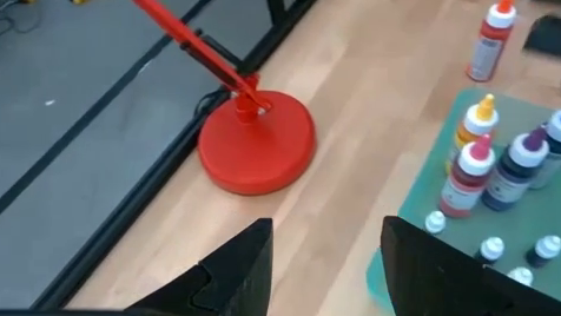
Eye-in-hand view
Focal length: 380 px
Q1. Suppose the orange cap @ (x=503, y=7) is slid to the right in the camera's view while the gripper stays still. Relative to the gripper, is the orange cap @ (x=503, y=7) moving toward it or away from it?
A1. Away from it

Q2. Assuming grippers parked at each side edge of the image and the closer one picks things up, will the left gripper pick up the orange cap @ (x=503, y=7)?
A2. No

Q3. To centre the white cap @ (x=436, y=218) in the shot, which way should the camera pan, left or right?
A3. Right

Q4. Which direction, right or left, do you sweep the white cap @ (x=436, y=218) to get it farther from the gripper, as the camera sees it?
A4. Right

